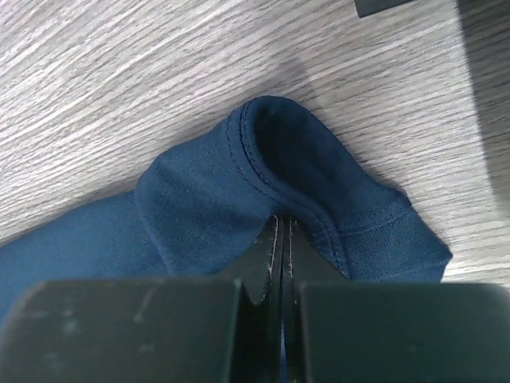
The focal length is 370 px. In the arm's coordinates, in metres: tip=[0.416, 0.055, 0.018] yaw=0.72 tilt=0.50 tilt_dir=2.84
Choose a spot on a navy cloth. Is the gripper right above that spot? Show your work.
Navy cloth: pixel (269, 161)
Spot straight below the gripper: (287, 219)
Gap right in the picture ~ -0.005 m
Gap up in the picture ~ 0.027 m
Picture right, in the arm's axes = (cos(yaw), sin(yaw)) = (cos(0.72), sin(0.72)) = (0.752, 0.659)
Picture up, in the arm's axes = (-sin(yaw), cos(yaw)) = (-0.659, 0.752)
Move = gap right * picture right + gap up * picture up = -0.005 * (0.752, 0.659) + 0.027 * (-0.659, 0.752) = (-0.022, 0.017) m
Goal = tip + move = (0.416, 0.055) + (-0.022, 0.017) = (0.394, 0.072) m
Length of the move = sqrt((-0.022)**2 + 0.017**2) = 0.028 m
Lined up (within 0.02 m)? 0.028 >= 0.02, so no
